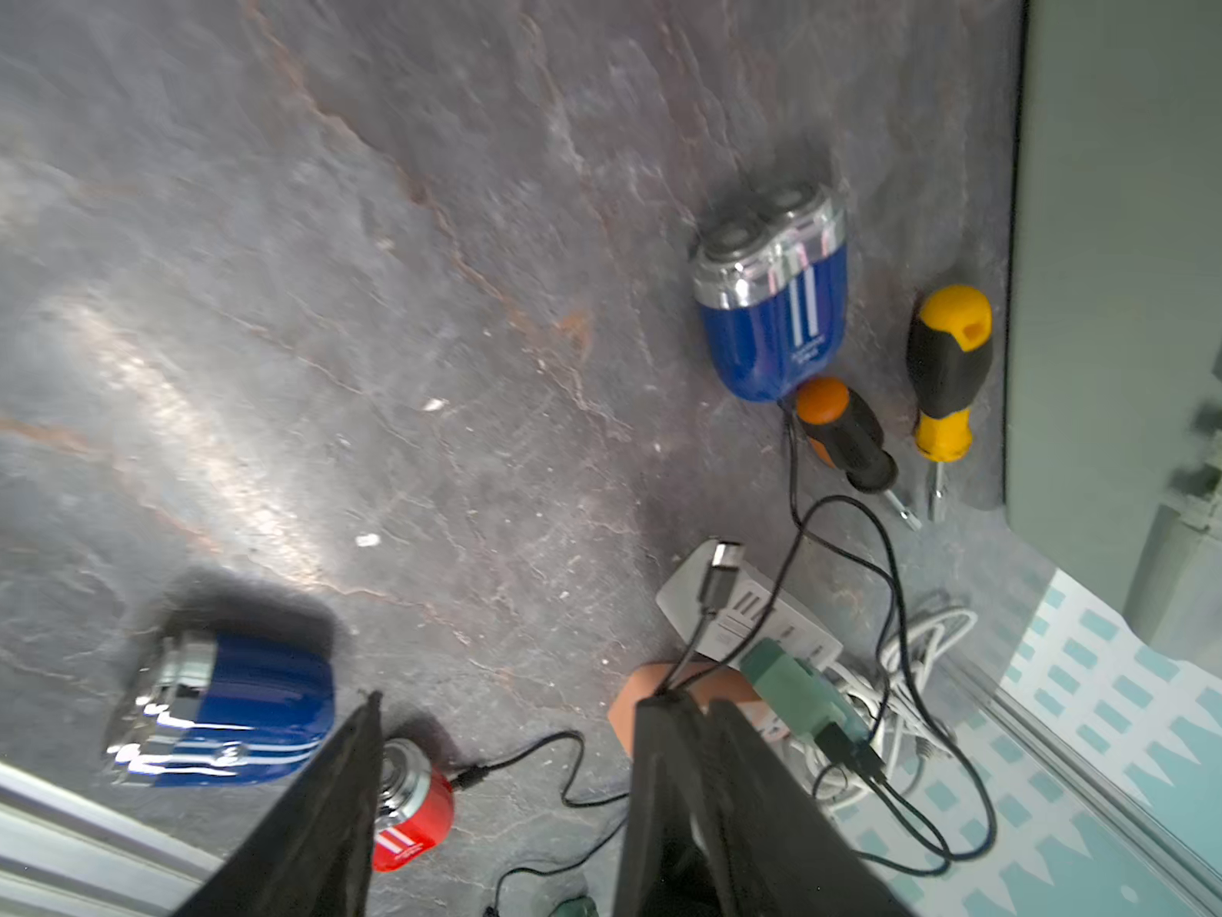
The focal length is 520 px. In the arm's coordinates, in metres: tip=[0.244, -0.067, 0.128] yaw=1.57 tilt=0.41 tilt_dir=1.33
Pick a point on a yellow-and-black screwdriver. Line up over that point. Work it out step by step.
Yellow-and-black screwdriver: at (948, 354)
Going straight down, the gripper lands at: (410, 428)
Gap right in the image ≈ 0.245 m
Gap up in the image ≈ -0.001 m
Image right, in the arm's axes = (cos(yaw), sin(yaw)) = (cos(1.57), sin(1.57)) = (0.001, 1.000)
Image up, in the arm's axes = (-sin(yaw), cos(yaw)) = (-1.000, 0.001)
Move = gap right × image right + gap up × image up = 0.245 × (0.001, 1.000) + (-0.001) × (-1.000, 0.001) = (0.001, 0.245) m
Goal = tip + move = (0.244, -0.067) + (0.001, 0.245) = (0.245, 0.178) m
Distance to move = √(0.001² + 0.245²) = 0.245 m
Already lined up (within 0.02 m)? 0.245 ≥ 0.02, so no
